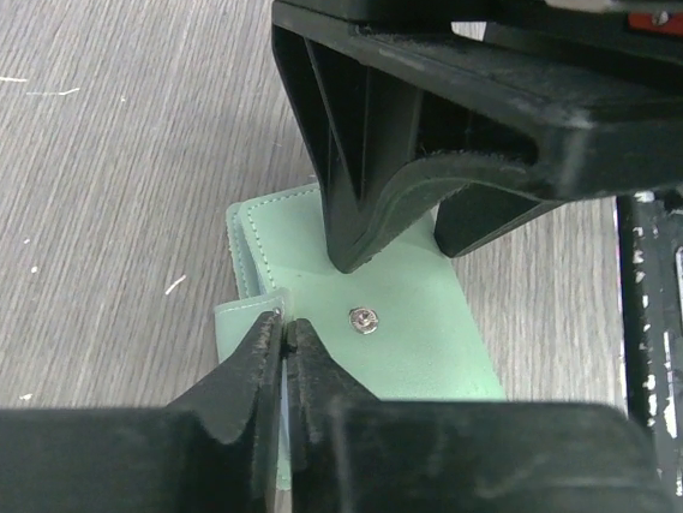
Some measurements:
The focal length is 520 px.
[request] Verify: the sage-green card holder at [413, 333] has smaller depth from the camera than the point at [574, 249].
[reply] Yes
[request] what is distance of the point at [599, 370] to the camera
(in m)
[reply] 0.21
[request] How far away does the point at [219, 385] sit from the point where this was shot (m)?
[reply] 0.09
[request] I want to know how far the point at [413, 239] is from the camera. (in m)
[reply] 0.18
